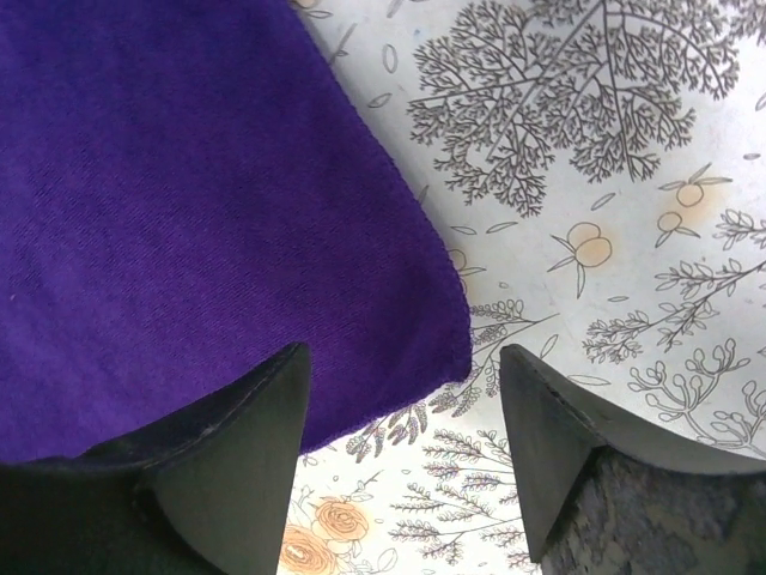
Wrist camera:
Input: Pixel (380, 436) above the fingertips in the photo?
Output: No.
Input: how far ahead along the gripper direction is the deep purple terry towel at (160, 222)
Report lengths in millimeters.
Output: Roughly 62 mm.
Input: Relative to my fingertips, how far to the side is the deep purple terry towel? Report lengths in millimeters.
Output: I'd say 92 mm left.
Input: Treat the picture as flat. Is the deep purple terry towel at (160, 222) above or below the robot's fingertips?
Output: In the picture, the deep purple terry towel at (160, 222) is above the robot's fingertips.
